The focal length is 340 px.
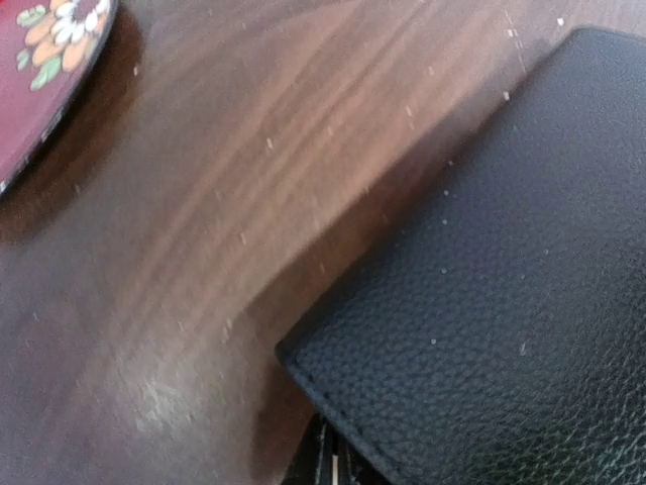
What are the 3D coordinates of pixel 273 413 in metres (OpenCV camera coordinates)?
(-0.020, 0.055, 0.107)

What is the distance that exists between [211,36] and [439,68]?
101 millimetres

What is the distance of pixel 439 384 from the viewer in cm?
7.3

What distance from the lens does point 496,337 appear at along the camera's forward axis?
7.5 cm

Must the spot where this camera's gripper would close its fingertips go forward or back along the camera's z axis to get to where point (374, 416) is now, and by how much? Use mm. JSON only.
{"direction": "back", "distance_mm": 21}

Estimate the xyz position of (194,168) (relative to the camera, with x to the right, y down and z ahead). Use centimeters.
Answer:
(-4.9, -3.0, 11.2)

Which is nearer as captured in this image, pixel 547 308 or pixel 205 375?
pixel 547 308

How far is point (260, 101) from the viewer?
118 mm

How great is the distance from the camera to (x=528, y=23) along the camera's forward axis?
14.6 cm

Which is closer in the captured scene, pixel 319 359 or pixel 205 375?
pixel 319 359

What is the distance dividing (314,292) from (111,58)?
0.136 meters

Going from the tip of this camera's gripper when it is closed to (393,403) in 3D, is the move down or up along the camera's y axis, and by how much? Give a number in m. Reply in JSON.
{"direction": "up", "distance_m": 0.018}

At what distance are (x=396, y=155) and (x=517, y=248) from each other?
5.9 centimetres

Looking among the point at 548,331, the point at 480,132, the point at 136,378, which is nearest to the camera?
the point at 548,331

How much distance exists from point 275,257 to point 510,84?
0.448 ft

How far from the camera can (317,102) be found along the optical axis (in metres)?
0.121

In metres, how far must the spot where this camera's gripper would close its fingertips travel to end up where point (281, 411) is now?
0.023

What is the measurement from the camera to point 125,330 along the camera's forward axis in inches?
4.04

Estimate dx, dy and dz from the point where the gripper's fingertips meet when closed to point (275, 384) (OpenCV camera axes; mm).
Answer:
(-20, -8, 15)

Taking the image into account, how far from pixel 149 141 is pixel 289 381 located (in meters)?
0.101

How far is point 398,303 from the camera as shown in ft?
0.277

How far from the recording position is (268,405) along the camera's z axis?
0.350ft

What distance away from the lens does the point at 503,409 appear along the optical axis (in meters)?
0.067

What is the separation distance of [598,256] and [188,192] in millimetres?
133

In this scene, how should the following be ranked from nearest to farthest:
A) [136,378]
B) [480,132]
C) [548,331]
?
[548,331], [136,378], [480,132]

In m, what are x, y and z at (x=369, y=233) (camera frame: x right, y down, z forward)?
(0.013, -0.006, 0.118)
